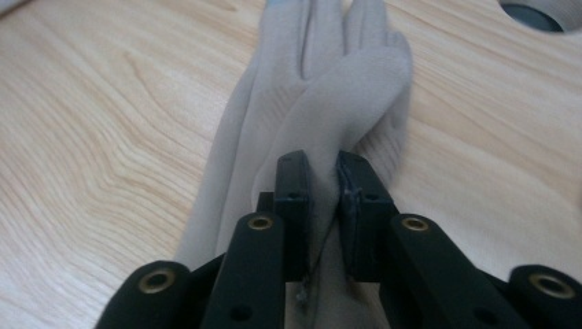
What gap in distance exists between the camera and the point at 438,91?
14.2 cm

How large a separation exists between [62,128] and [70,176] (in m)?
0.025

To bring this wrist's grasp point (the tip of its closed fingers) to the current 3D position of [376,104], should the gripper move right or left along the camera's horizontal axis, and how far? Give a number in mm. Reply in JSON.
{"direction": "right", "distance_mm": 19}

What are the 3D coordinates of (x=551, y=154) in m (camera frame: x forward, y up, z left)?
(0.127, 0.004, -0.111)

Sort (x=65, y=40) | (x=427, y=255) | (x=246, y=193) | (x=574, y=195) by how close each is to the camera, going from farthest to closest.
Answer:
(x=65, y=40) > (x=574, y=195) > (x=246, y=193) > (x=427, y=255)

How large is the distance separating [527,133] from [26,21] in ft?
0.840

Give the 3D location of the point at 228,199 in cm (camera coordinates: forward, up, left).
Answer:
(9.6, -1.1, 2.0)

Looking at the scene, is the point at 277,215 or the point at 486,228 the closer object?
the point at 277,215

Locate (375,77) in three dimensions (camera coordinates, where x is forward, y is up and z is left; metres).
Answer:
(0.100, 0.029, -0.028)

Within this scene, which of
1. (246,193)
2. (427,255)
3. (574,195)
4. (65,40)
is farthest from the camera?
(65,40)

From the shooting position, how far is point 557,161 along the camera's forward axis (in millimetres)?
125

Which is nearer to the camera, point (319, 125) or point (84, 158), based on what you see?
point (319, 125)

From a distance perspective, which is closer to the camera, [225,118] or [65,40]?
[225,118]

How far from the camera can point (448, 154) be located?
0.414 ft

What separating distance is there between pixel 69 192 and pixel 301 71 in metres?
0.105

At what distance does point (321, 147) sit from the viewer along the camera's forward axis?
0.310 ft

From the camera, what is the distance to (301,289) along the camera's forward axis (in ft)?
0.265

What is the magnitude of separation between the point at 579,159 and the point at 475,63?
2.43 inches

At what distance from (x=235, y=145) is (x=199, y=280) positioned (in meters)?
0.057

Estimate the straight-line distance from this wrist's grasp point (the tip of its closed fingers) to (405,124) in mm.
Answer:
51

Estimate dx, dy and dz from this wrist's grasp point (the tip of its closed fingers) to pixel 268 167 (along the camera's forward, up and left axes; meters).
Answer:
(-0.016, 0.005, 0.016)

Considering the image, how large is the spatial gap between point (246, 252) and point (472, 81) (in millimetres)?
142

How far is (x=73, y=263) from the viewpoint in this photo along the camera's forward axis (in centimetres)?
10.6

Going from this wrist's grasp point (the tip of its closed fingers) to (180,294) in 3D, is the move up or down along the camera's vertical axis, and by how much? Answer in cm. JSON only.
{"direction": "down", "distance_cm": 1.7}

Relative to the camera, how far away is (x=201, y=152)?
0.413 feet

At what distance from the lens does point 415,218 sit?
2.83 inches

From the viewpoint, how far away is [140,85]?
0.141m
